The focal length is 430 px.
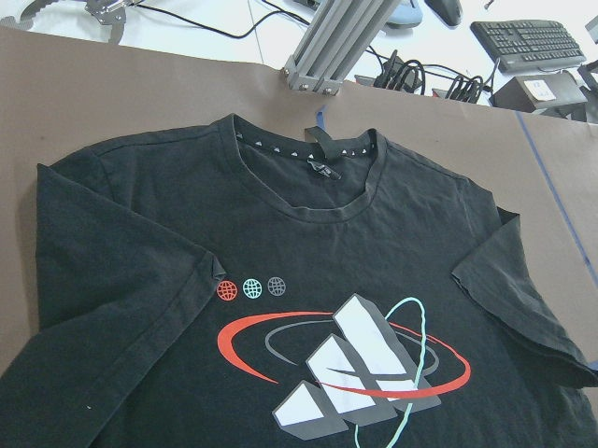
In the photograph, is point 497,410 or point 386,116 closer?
point 497,410

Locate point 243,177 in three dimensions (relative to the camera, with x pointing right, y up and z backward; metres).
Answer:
(-0.054, 0.047, -0.419)

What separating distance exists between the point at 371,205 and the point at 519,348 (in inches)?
9.04

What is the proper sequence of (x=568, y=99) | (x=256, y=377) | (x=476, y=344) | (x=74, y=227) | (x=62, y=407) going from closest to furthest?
(x=62, y=407), (x=74, y=227), (x=256, y=377), (x=476, y=344), (x=568, y=99)

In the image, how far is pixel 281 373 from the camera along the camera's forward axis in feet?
1.177

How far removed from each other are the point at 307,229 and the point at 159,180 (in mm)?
146

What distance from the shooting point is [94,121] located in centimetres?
38.7

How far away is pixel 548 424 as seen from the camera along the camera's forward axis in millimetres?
452

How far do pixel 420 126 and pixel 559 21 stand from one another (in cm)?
101.3

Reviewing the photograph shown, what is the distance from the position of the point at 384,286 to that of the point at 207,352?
0.194 meters

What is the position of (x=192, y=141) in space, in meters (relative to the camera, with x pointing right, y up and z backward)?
(-0.102, 0.081, -0.413)

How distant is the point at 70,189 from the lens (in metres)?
0.330

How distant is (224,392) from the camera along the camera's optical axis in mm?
332

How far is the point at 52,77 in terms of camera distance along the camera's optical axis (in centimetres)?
38.8

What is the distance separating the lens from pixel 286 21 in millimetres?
732

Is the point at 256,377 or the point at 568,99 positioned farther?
the point at 568,99

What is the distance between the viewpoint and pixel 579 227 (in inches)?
25.52

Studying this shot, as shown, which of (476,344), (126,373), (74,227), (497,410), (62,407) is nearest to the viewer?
(62,407)

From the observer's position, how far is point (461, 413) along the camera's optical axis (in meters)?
0.414

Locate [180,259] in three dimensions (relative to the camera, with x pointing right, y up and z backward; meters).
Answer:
(-0.098, -0.028, -0.357)

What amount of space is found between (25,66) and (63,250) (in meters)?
0.183

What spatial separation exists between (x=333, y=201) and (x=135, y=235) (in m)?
0.205

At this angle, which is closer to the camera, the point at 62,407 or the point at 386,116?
the point at 62,407
